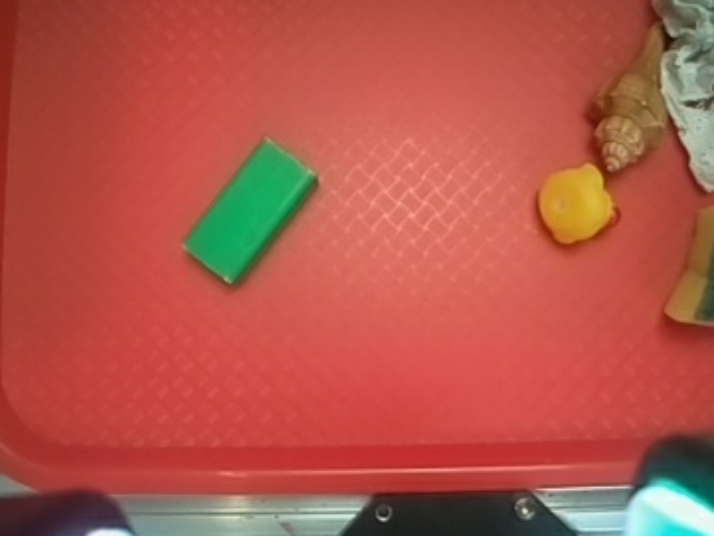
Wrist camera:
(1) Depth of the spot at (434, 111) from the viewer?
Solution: 30.6cm
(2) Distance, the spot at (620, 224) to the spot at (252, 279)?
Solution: 17.1cm
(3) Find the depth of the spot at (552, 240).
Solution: 29.6cm
